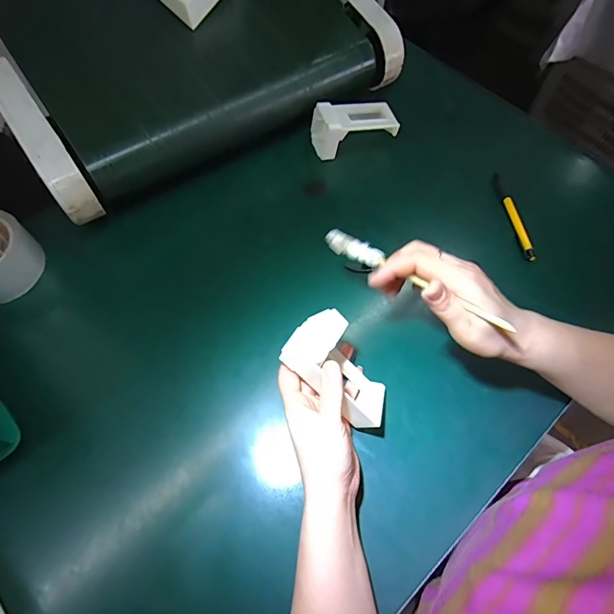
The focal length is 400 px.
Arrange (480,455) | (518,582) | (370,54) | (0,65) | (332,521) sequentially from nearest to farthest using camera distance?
(518,582)
(332,521)
(480,455)
(0,65)
(370,54)

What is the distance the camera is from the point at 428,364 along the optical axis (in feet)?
1.426

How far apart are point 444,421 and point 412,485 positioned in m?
0.072

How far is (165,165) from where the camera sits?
0.492m

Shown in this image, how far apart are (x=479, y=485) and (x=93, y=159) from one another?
0.525 metres

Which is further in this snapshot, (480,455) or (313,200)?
(313,200)

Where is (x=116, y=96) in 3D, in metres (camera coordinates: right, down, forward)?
(-0.220, -0.243, 0.497)

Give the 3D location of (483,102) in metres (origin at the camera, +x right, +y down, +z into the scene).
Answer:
(0.272, -0.309, 0.631)

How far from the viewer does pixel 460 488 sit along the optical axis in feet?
1.228

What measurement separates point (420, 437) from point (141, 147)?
0.436 metres

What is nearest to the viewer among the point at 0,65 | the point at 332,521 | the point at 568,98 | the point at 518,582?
the point at 518,582

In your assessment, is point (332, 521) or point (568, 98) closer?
point (332, 521)

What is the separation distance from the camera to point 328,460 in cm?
32.5

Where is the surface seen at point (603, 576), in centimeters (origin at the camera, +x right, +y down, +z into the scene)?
(15.8, 14.4, 20.0)

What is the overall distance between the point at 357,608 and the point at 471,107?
0.659m

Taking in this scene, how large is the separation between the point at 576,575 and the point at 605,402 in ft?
0.602

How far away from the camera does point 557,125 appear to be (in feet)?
5.431

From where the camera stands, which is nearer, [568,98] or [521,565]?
[521,565]

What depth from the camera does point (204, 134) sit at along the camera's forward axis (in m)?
0.494

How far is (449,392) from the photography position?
16.42 inches

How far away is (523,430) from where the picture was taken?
402 mm

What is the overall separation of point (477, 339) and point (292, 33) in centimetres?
47.8

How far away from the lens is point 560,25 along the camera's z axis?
54.81 inches
